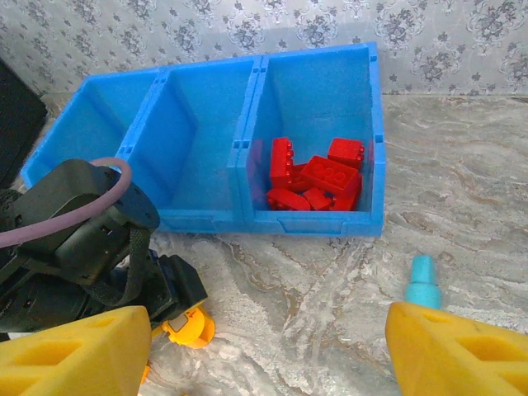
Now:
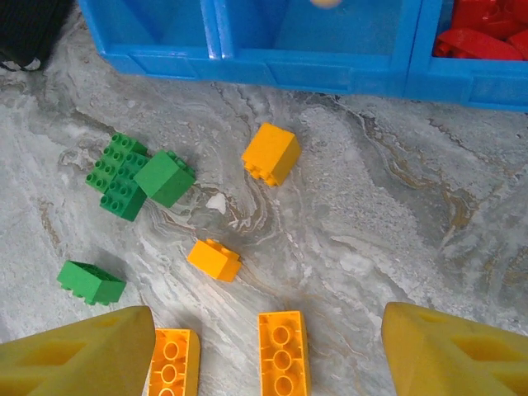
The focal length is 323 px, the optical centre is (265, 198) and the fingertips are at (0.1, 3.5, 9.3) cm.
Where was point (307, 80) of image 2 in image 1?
[189, 226]
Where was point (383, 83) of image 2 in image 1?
[235, 226]
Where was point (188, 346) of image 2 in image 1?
out of view
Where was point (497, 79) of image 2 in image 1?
[292, 222]
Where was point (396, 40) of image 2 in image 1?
[232, 204]
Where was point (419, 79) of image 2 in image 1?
[252, 223]
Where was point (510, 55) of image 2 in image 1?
[303, 204]
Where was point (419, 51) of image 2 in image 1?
[246, 208]
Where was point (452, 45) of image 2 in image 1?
[274, 199]
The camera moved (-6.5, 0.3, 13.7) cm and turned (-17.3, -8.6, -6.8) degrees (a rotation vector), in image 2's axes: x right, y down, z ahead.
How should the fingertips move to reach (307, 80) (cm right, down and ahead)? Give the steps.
Match in image 1: (189, 226)
Lens distortion: small
Corrected for the turn = (189, 226) rotated by (17.3, 8.6, 6.8) degrees = (241, 121)
Parallax in x = 241 - 307 = -66 px
Pixels from centre = 241 - 265 = -24 px
Depth = (focal length · move right - pixels from centre · move ahead) / parallax = (323 · (-6.5) - (-24) · 13.7) / (-66) = (-2099.5 - (-328.8)) / (-66) = -1770.7 / (-66) = 26.8 cm
Right of the camera = (x - centre x) · depth / focal length = (307 - 265) · 26.8 / 323 = 3.5 cm
Down from the camera = (y - centre y) · depth / focal length = (80 - 198) · 26.8 / 323 = -9.8 cm
Offset = (right, down, depth) - fingertips = (3.5, -9.8, 26.8) - (0.1, 3.5, 9.3) = (3.4, -13.3, 17.5) cm
If I closed now, would that point be between the fingertips? no
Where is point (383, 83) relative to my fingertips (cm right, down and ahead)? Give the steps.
Match in image 1: (235, 226)
Lens distortion: small
Corrected for the turn = (235, 226) rotated by (17.3, 8.6, 6.8) degrees = (286, 126)
Parallax in x = 286 - 383 = -97 px
Pixels from centre = 286 - 265 = 21 px
Depth = (focal length · move right - pixels from centre · move ahead) / parallax = (323 · (-6.5) - 21 · 13.7) / (-97) = (-2099.5 - 287.7) / (-97) = -2387.2 / (-97) = 24.6 cm
Right of the camera = (x - centre x) · depth / focal length = (383 - 265) · 24.6 / 323 = 9.0 cm
Down from the camera = (y - centre y) · depth / focal length = (83 - 198) · 24.6 / 323 = -8.8 cm
Offset = (right, down, depth) - fingertips = (9.0, -8.8, 24.6) - (0.1, 3.5, 9.3) = (8.9, -12.3, 15.3) cm
If I closed now, would that point be between the fingertips? no
